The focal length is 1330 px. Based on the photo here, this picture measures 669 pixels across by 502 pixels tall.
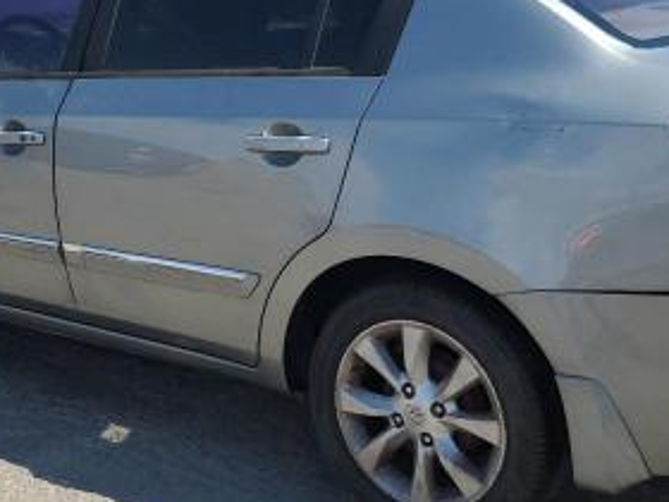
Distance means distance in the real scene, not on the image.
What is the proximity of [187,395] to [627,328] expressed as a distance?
74.8 inches

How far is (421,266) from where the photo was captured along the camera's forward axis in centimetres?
335

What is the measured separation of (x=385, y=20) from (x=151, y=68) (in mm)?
805

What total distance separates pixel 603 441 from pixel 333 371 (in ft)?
2.50

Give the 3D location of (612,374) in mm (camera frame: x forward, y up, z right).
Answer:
(3082, -282, 638)

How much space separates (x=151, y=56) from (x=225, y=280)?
73 cm

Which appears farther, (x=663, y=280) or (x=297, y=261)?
(x=297, y=261)

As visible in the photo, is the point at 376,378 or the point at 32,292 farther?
the point at 32,292

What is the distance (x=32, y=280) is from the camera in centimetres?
424

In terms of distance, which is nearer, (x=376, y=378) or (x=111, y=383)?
(x=376, y=378)

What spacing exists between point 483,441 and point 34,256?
1.63m

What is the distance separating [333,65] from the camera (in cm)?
350

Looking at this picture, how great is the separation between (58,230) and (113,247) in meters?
0.25

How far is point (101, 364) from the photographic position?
478 cm

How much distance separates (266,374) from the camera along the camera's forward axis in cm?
376

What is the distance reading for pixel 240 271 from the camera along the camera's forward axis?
12.0 feet

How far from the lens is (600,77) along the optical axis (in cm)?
311

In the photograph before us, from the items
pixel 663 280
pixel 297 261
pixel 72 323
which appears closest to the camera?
pixel 663 280

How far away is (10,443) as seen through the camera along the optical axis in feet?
13.6

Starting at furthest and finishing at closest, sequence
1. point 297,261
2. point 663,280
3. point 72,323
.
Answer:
point 72,323 > point 297,261 > point 663,280

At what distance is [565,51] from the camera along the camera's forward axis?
10.5 ft

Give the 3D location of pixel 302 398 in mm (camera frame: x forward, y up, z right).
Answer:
(4355, -481, -107)

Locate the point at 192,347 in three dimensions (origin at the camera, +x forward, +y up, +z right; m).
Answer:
(3.90, -0.29, -0.42)
